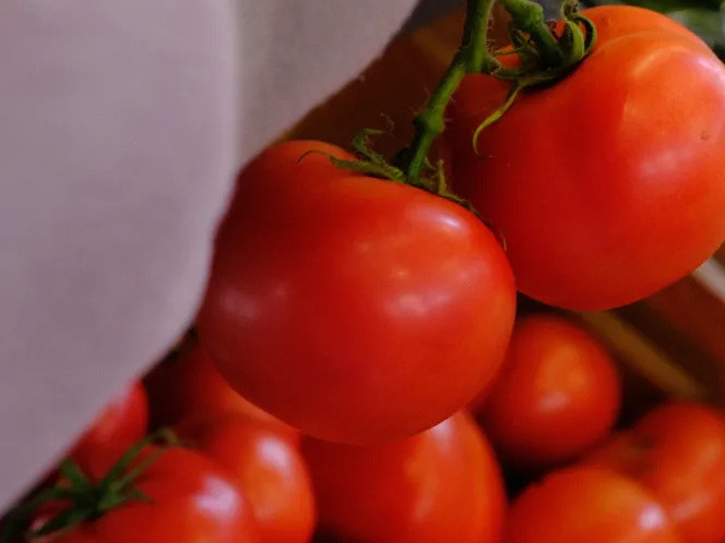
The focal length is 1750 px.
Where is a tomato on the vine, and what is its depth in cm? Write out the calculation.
Location: (353, 299)
Opposite edges: (221, 228), (495, 372)
Size in the image = sqrt((495 - 221)**2 + (372 - 228)**2) = 310 px
Real size ~ 7.2 cm
Depth = focal length * real size / size in the image = 1750 * 7.2 / 310 = 40.6 cm
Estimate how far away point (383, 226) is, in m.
0.408
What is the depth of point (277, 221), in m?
0.410
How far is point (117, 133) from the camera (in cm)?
30.8
